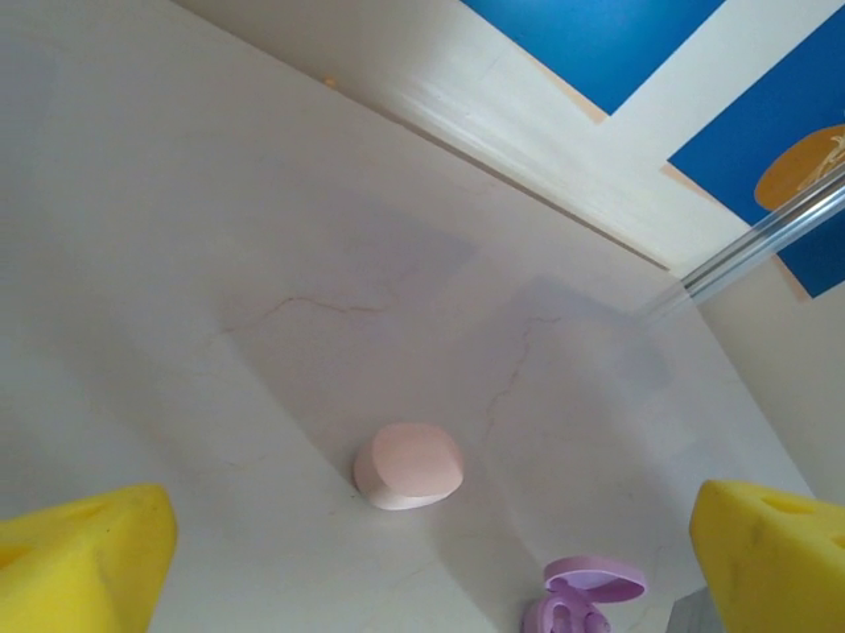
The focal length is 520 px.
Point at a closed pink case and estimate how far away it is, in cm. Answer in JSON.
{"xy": [408, 464], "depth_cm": 25.8}
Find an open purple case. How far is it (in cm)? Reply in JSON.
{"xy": [581, 596], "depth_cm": 28.7}
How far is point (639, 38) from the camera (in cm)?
55.8
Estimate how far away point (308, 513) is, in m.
0.239
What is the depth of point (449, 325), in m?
0.396
